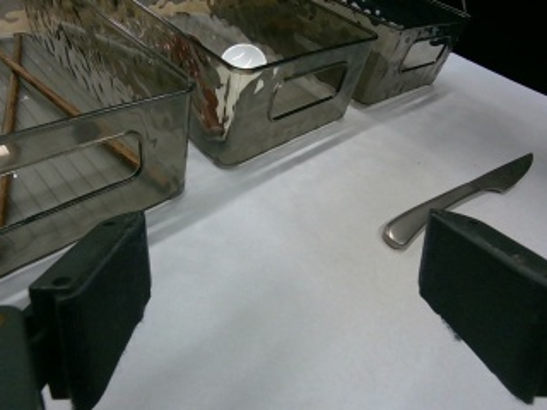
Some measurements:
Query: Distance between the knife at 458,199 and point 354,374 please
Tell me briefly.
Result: The knife at 458,199 and point 354,374 are 17.8 cm apart.
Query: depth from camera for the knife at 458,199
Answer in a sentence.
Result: The camera's distance to the knife at 458,199 comes out to 29.5 cm.
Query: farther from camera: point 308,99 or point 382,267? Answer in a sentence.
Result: When point 308,99 and point 382,267 are compared by camera distance, the farther is point 308,99.
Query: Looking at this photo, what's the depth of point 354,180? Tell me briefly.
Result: Point 354,180 has a depth from the camera of 29.0 cm.
